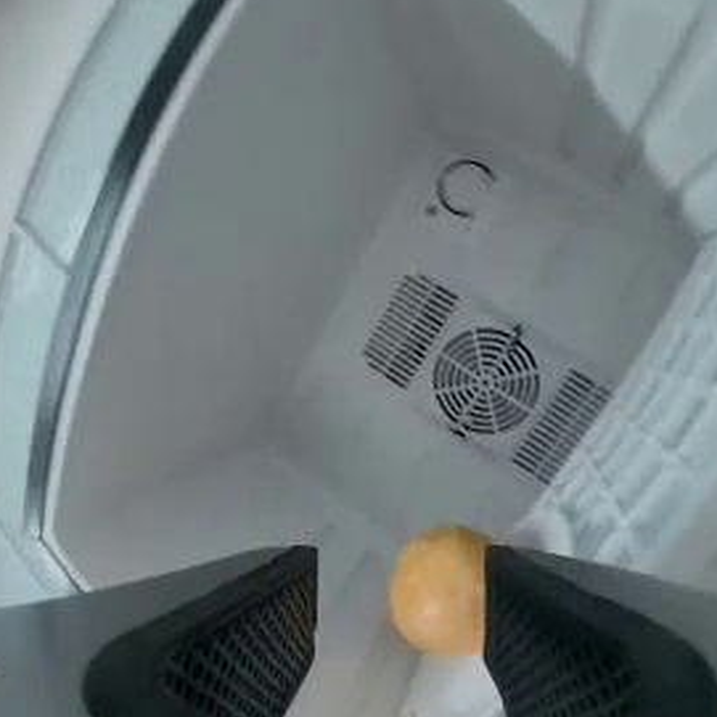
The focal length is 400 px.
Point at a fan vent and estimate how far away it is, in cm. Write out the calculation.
Pixel: (488, 384)
Edge pixels: (432, 382), (538, 382)
Span in pixels = 538 - 432 = 106 px
Real span ≈ 8.2 cm
Distance = focal length × real span / span in pixels = 400 × 8.2 / 106 = 30.9 cm
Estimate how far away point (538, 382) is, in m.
0.293
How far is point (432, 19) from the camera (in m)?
0.177
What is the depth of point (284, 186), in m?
0.196
